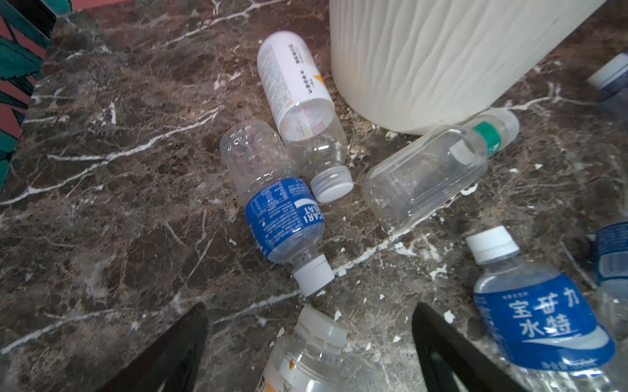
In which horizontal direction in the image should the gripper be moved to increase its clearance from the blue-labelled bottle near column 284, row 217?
Right
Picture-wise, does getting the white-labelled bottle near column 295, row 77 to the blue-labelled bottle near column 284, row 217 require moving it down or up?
Down
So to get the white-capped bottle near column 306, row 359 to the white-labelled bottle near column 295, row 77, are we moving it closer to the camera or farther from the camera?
Farther
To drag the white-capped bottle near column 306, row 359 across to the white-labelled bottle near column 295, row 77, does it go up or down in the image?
Up
